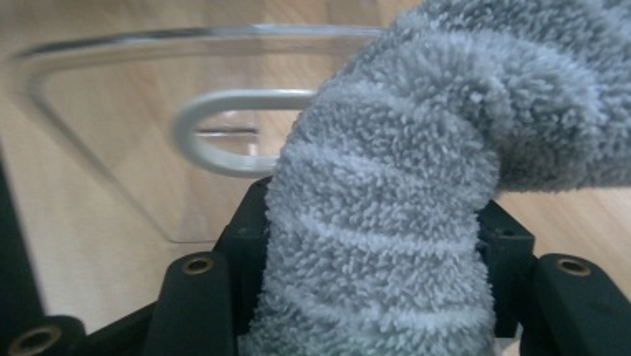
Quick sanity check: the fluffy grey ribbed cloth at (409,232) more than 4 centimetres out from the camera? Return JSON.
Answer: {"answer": true}
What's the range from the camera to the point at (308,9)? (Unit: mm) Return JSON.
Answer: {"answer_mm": 303}
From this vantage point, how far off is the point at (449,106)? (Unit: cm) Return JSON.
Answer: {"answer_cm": 6.6}
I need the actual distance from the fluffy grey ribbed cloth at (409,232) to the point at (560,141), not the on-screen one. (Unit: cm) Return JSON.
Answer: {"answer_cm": 3.2}
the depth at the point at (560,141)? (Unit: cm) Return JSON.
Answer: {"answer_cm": 6.3}
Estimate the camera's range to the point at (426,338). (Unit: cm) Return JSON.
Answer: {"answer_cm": 6.3}
